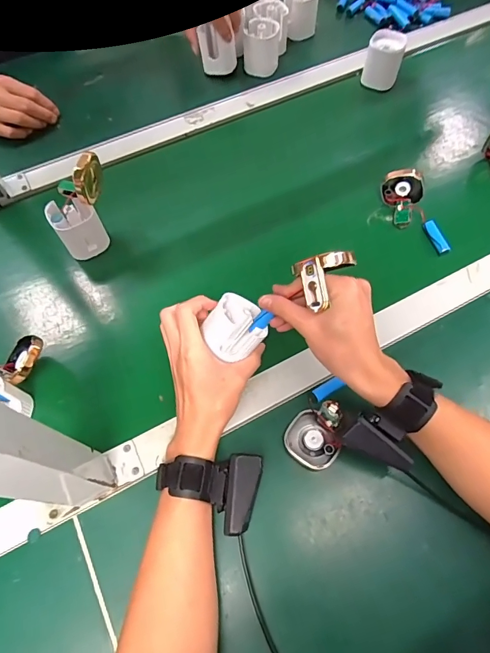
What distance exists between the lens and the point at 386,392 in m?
0.352

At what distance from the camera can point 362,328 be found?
34.9cm

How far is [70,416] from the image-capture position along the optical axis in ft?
1.447

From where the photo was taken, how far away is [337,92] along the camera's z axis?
2.354ft

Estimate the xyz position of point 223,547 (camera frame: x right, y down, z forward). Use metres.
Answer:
(-0.020, 0.204, 0.370)

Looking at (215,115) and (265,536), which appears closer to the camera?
(265,536)

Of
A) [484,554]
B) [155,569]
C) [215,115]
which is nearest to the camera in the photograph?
[155,569]

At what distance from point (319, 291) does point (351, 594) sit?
0.276 metres

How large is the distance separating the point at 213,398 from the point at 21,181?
466mm

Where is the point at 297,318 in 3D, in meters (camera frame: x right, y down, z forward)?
(0.048, -0.008, 0.367)

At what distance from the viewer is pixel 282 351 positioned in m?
0.432

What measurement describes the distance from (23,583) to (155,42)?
0.866 m

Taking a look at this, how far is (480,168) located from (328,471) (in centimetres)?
51.2

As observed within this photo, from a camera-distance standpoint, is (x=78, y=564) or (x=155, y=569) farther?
(x=78, y=564)

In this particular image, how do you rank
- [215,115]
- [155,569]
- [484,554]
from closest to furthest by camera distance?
[155,569] → [484,554] → [215,115]

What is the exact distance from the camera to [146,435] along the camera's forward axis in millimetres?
428

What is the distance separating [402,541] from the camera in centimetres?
38.2

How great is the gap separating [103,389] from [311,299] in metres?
0.265

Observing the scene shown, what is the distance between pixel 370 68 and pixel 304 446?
0.640 m

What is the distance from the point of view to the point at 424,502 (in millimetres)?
392

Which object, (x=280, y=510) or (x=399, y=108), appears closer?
(x=280, y=510)

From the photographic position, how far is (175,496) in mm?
348

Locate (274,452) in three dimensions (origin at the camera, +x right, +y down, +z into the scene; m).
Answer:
(0.030, 0.130, 0.413)
